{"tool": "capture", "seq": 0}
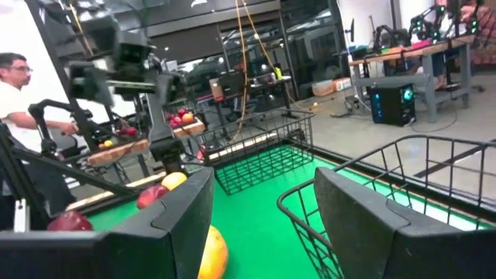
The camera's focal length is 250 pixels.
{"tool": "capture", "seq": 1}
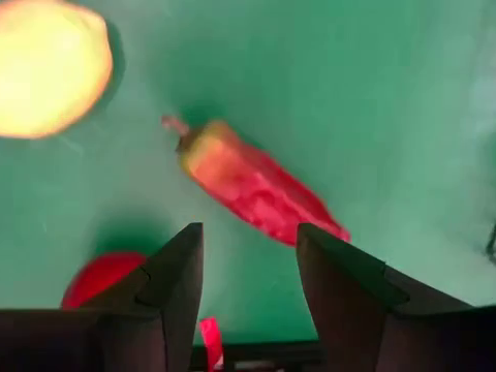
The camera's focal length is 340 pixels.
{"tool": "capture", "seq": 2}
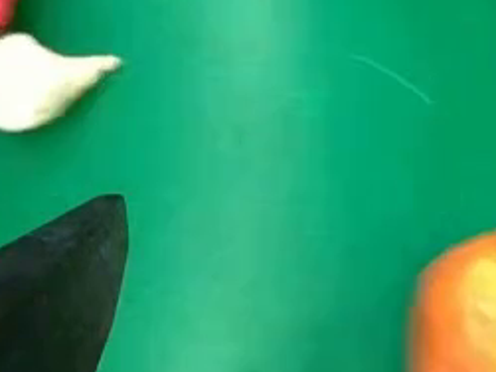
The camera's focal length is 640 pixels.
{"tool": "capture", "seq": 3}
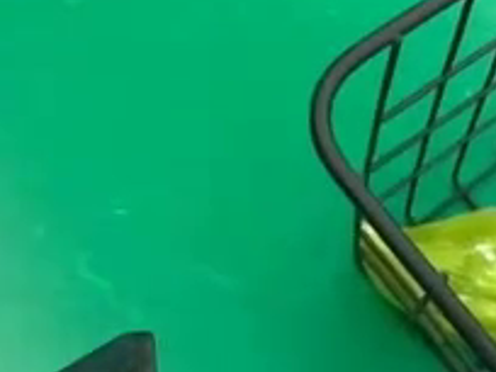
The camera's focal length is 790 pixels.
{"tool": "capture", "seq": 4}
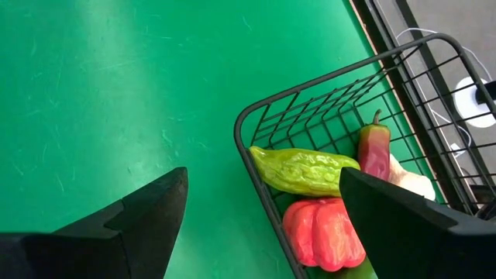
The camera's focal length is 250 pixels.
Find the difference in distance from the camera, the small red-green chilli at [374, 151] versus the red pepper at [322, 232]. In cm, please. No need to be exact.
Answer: 6
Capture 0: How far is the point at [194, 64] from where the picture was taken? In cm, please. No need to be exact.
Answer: 422
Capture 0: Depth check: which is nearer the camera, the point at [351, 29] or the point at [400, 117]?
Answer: point at [400, 117]
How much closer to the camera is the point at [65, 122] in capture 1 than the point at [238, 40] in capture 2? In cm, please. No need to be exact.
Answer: 19
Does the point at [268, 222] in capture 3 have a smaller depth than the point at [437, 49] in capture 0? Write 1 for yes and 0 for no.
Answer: 1
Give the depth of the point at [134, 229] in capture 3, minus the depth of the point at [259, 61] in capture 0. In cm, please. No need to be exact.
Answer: -427
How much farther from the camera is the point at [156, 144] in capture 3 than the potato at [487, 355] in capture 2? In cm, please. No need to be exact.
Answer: 9
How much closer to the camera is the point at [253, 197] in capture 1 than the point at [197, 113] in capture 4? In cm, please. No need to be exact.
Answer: 10
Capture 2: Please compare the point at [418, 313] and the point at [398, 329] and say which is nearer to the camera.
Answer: point at [418, 313]
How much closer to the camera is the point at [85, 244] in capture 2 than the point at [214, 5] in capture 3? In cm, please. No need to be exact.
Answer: 25
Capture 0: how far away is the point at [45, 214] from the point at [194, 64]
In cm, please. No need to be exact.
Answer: 386
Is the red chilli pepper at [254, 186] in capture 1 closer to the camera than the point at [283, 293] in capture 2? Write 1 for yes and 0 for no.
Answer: 1
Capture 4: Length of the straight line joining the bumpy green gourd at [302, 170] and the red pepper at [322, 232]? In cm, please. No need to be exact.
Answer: 6
